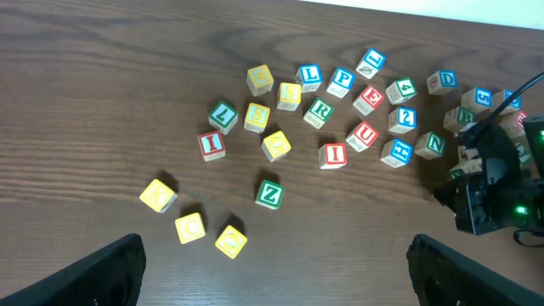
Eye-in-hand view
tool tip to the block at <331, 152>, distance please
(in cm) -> 31 cm
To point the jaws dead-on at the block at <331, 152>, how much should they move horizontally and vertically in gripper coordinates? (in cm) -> right by 8 cm, down by 10 cm
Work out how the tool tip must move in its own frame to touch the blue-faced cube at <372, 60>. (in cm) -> right by 16 cm, up by 1 cm, forward by 39 cm
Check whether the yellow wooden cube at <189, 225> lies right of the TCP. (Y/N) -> N
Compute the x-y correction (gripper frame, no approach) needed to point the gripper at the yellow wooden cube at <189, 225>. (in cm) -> left by 10 cm, down by 15 cm
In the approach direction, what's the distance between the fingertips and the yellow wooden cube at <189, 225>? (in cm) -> 19 cm
